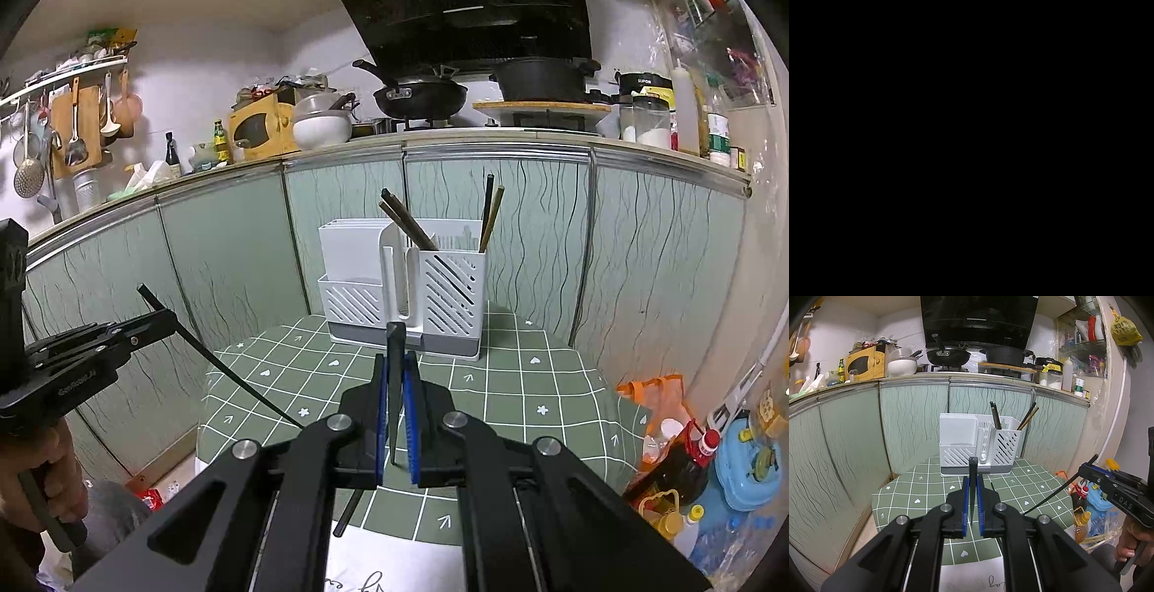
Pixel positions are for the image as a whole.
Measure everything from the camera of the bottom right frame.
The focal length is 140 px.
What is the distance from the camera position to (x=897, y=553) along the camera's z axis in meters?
0.04

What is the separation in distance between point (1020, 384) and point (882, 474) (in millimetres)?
1043

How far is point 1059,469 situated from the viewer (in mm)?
867

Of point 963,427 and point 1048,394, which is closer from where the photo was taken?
point 963,427

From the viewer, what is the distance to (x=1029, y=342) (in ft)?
3.17

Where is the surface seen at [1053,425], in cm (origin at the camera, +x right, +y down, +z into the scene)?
(48.8, -12.8, 72.6)

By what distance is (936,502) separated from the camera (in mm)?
333

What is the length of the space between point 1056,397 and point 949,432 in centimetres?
65.1

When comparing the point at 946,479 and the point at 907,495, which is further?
the point at 946,479

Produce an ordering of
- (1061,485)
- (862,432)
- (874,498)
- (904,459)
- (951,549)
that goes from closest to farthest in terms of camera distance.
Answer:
(951,549), (874,498), (1061,485), (862,432), (904,459)

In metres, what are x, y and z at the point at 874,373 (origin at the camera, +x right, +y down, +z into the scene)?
(-0.741, -0.563, 0.771)

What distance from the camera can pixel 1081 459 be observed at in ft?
2.43

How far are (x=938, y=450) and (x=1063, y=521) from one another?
2.461ft

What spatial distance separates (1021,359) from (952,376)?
1.751 ft

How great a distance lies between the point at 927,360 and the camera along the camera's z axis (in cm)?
105.3

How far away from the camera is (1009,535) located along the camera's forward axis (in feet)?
0.17

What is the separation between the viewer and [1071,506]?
328 mm
